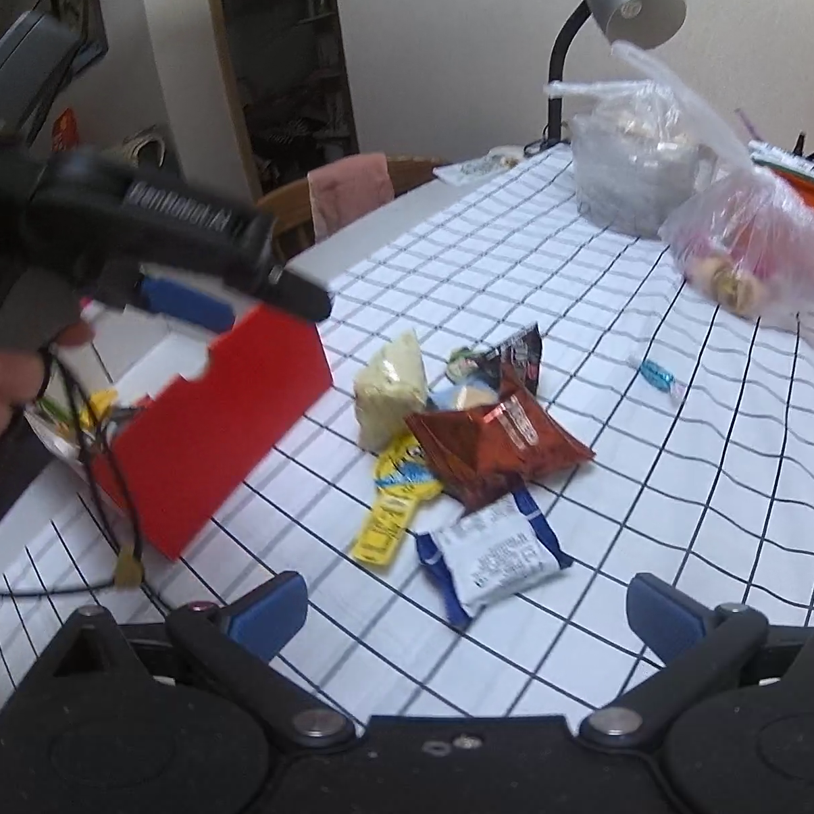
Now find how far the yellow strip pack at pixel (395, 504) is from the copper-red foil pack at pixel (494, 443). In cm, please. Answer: ~7.7 centimetres
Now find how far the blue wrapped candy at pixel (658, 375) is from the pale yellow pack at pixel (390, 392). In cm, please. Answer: ~22.3 centimetres
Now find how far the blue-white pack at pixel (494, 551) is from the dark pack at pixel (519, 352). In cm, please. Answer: ~16.1 centimetres
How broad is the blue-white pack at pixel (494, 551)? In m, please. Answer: ~0.055 metres
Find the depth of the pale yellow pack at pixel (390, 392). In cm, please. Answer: ~33.3 centimetres
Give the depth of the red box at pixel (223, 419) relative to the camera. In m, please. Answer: ~0.325 metres
